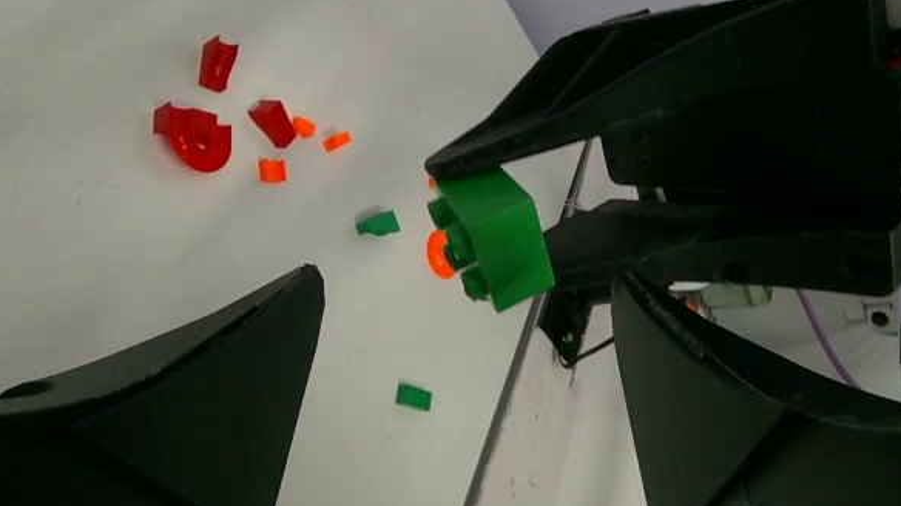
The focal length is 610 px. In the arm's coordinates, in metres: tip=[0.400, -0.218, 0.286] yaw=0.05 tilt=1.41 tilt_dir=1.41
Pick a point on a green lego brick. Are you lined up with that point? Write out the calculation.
Green lego brick: at (485, 213)
Where the gripper would land, going straight down: (55, 376)
Gap right in the picture ≈ 0.004 m
Gap up in the picture ≈ 0.020 m
Picture right, in the arm's axes = (cos(yaw), sin(yaw)) = (cos(0.05), sin(0.05)) = (0.999, 0.050)
Picture up, in the arm's axes = (-sin(yaw), cos(yaw)) = (-0.050, 0.999)
Move = gap right × picture right + gap up × picture up = 0.004 × (0.999, 0.050) + 0.020 × (-0.050, 0.999) = (0.003, 0.020) m
Target = tip + move = (0.400, -0.218) + (0.003, 0.020) = (0.403, -0.198) m
Length of the move = √(0.003² + 0.020²) = 0.02022 m
Lined up (within 0.02 m)? 0.02022 ≥ 0.02, so no
